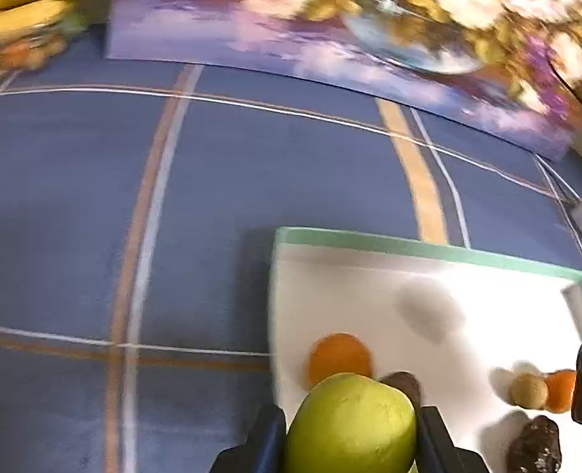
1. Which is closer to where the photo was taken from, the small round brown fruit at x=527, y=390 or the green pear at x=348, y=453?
The green pear
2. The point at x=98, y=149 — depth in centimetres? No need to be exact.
~27 cm
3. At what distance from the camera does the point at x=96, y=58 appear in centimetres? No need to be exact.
~35 cm
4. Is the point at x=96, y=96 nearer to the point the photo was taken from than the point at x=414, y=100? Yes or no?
Yes
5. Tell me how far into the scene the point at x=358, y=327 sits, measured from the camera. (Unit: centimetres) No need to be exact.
~23 cm
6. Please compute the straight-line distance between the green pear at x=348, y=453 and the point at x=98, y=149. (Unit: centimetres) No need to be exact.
~27 cm
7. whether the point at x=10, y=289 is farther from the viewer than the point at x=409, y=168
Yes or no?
No
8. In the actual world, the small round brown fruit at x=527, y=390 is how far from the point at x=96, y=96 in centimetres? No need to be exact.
~41 cm
